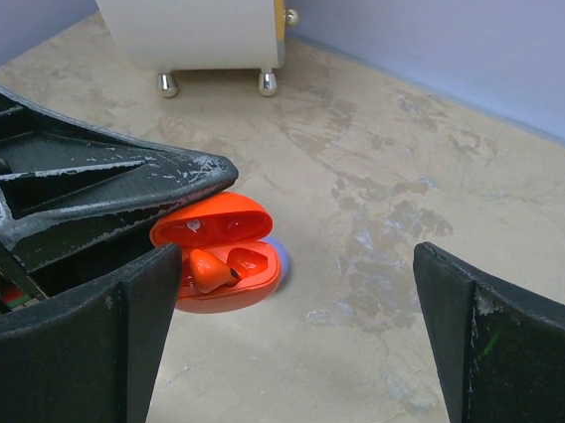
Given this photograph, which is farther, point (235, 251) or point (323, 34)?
point (323, 34)

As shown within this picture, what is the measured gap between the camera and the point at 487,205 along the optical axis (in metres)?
0.396

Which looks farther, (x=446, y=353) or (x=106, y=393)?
(x=446, y=353)

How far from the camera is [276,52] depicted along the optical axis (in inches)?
16.39

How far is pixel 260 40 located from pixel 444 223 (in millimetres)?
264

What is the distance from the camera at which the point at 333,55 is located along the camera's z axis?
1.775ft

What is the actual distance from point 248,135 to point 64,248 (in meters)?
0.345

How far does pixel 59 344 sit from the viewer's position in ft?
0.251

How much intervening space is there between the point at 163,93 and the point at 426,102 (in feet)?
1.076

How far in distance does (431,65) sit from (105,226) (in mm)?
488

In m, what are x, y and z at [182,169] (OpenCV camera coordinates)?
(-0.039, -0.016, 0.153)

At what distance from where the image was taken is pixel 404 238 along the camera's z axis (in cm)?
37.5

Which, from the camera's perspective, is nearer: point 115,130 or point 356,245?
point 356,245

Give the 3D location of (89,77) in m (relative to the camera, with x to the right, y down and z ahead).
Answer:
(-0.254, -0.176, 0.520)

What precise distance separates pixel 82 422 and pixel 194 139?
1.297ft

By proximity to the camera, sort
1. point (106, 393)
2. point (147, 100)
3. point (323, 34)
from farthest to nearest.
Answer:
point (323, 34)
point (147, 100)
point (106, 393)

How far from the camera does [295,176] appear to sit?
42.1cm

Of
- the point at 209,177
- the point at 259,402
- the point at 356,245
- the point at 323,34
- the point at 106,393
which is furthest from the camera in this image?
the point at 323,34

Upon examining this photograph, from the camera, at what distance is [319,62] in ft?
1.748

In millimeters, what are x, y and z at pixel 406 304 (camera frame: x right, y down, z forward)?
(109, 82, 339)

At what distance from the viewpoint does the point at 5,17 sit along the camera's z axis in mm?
545

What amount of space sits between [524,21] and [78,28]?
1.957 ft

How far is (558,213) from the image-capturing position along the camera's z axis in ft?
1.271
